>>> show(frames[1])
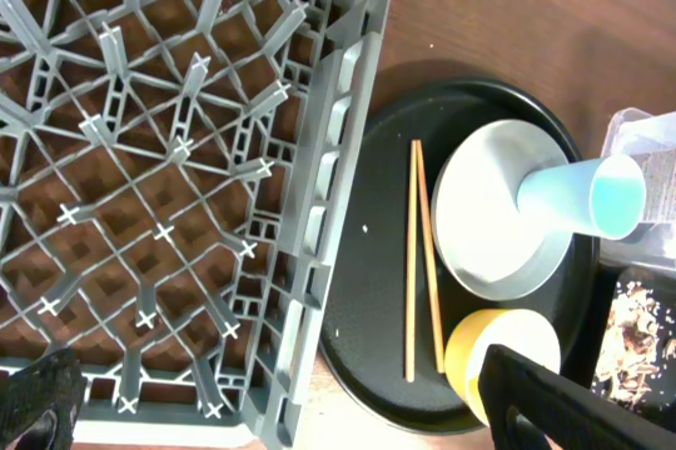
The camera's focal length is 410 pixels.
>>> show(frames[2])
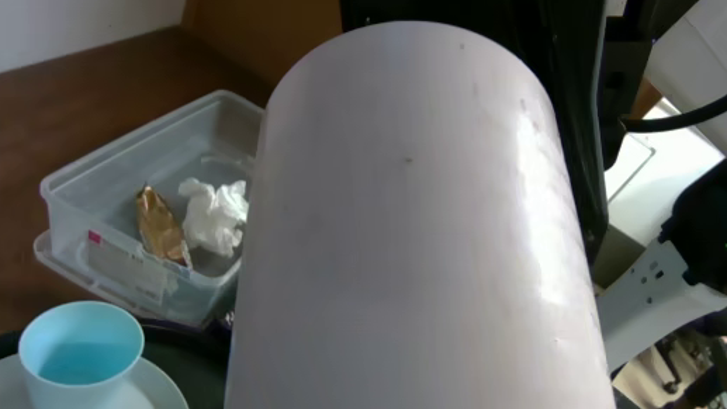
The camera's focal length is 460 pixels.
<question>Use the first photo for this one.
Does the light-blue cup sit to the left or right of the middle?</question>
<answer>Right</answer>
